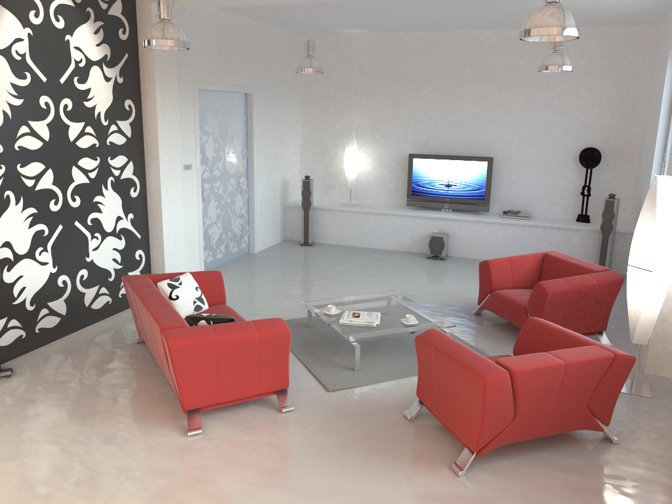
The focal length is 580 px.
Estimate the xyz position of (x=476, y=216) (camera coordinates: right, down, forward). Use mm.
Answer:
(2225, -568, 9242)

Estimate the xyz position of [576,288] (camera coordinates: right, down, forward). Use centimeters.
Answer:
(227, 34, 550)

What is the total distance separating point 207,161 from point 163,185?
139cm

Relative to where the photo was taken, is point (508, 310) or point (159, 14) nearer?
point (159, 14)

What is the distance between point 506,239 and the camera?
29.5 feet

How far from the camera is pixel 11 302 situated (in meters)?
5.15

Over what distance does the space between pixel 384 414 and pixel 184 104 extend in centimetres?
471

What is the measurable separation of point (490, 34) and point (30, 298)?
7.41 metres

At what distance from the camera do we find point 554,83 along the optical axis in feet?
29.0

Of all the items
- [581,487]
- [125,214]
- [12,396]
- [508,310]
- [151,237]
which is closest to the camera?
[581,487]

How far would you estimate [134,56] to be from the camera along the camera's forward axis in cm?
629

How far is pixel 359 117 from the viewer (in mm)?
10031

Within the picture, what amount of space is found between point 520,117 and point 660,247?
16.6 ft

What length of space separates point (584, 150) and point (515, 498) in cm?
660

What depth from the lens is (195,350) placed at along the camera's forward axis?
13.1ft

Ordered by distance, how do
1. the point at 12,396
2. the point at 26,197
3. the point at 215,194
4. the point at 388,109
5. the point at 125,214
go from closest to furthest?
the point at 12,396
the point at 26,197
the point at 125,214
the point at 215,194
the point at 388,109

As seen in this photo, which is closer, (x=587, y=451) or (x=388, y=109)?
(x=587, y=451)

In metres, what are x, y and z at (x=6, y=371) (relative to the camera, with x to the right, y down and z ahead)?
(-2.78, 1.00, 4.90)

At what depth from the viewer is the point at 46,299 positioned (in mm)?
5503

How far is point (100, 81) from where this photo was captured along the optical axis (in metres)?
5.87

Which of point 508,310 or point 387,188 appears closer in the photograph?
point 508,310

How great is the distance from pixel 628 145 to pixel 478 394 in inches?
263

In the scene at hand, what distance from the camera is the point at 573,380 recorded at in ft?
12.1
